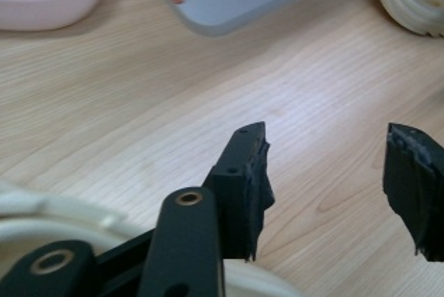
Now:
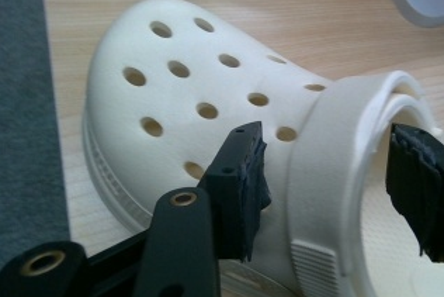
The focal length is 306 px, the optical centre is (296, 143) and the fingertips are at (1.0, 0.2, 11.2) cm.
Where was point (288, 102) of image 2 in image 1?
out of view
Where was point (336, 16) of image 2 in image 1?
[102, 54]
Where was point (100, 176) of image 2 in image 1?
out of view
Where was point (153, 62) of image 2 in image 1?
out of view
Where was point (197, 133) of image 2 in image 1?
out of view
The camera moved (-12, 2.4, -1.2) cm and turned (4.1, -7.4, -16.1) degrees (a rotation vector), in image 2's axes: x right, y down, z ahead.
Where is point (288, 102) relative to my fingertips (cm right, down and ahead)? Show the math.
In image 1: out of view, so can't triangulate
Estimated depth: about 12.3 cm
Right of the camera = (x - centre x) * depth / focal length = (288 - 296) * 12.3 / 306 = -0.3 cm
Down from the camera = (y - centre y) * depth / focal length = (102 - 143) * 12.3 / 306 = -1.6 cm
Offset = (right, down, depth) - fingertips = (-0.3, -1.6, 12.3) - (1.0, 0.2, 11.2) = (-1.3, -1.8, 1.1) cm
If I closed now, would that point be between the fingertips? no
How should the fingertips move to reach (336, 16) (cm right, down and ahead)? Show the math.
In image 1: (102, 54)
Lens distortion: small
With the camera's turn undone = (102, 54) rotated by (-4.1, 7.4, 16.1) degrees = (182, 41)
Shift in x = 182 - 336 = -154 px
Pixels from centre = 182 - 296 = -114 px
Depth = (focal length * move right - pixels from centre * move ahead) / shift = (306 * (-12) - (-114) * (-1.2)) / (-154) = (-3672 - 136.8) / (-154) = -3808.8 / (-154) = 24.7 cm
Right of the camera = (x - centre x) * depth / focal length = (336 - 296) * 24.7 / 306 = 3.2 cm
Down from the camera = (y - centre y) * depth / focal length = (16 - 143) * 24.7 / 306 = -10.3 cm
Offset = (right, down, depth) - fingertips = (3.2, -10.3, 24.7) - (1.0, 0.2, 11.2) = (2.2, -10.5, 13.5) cm
If I closed now, would that point be between the fingertips? no
